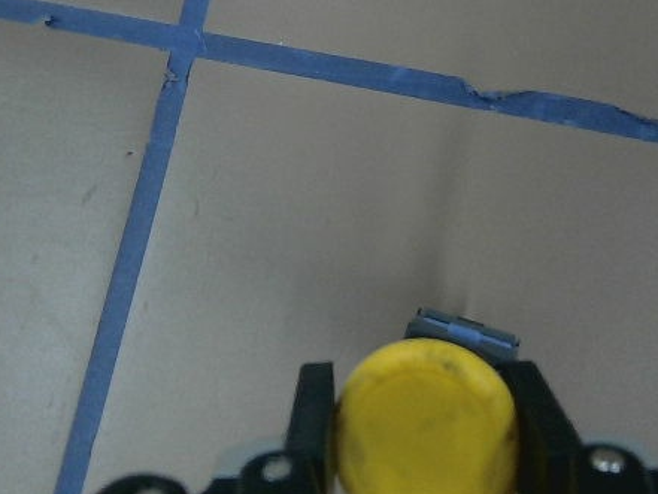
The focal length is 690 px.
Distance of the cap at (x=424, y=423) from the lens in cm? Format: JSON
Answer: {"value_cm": 14.1}
